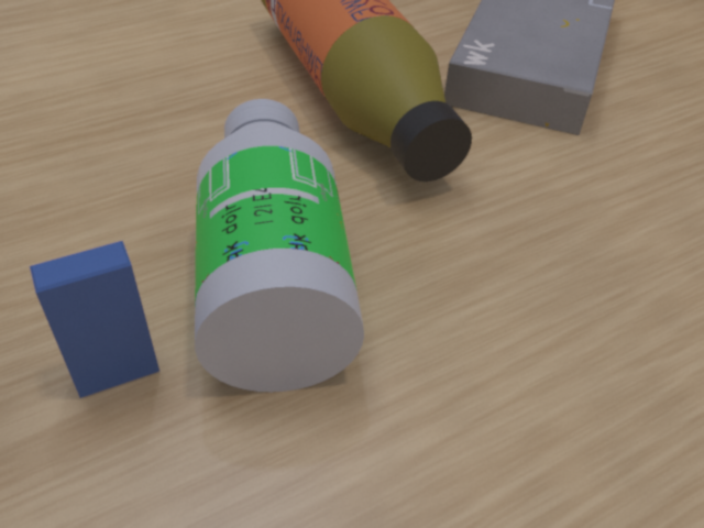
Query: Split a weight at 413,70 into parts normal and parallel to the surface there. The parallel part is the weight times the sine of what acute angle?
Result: 21 degrees.
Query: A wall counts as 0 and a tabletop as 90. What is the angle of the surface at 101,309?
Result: 0 degrees.
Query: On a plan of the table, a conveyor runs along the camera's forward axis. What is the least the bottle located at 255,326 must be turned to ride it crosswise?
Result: 82 degrees.
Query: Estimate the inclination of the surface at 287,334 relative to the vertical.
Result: 0 degrees.
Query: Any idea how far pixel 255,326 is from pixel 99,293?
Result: 4.5 cm.
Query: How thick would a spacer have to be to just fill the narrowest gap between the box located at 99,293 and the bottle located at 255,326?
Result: 1.4 cm.
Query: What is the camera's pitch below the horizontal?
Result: 46 degrees.
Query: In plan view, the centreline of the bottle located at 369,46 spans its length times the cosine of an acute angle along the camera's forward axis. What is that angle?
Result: 24 degrees.
